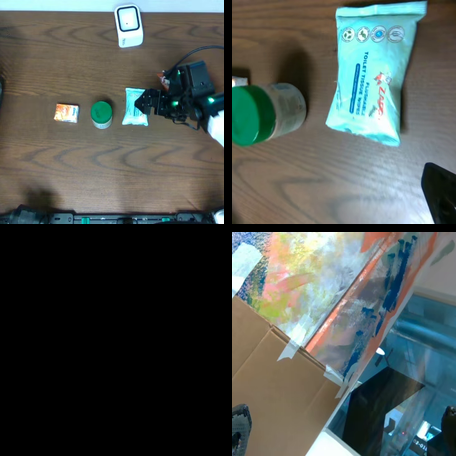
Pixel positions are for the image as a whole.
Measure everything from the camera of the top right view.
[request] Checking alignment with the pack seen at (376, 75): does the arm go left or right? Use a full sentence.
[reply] Relative to the gripper, the pack seen at (376, 75) is on the right.
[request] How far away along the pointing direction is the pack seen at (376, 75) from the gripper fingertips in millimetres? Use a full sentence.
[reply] The pack seen at (376, 75) lies ahead of the gripper tips, along the gripper axis, by 107 mm.
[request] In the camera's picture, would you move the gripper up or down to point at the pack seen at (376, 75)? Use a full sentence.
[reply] Pointing the TCP at the pack seen at (376, 75) means moving it in the image up.
